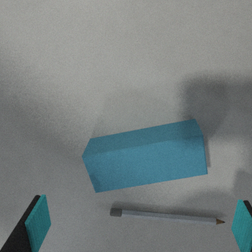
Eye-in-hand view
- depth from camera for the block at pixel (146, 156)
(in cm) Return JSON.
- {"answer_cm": 16.5}
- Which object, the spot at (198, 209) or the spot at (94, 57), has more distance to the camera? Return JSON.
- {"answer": "spot at (198, 209)"}
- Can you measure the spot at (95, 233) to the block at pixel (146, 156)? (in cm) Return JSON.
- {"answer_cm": 12.8}
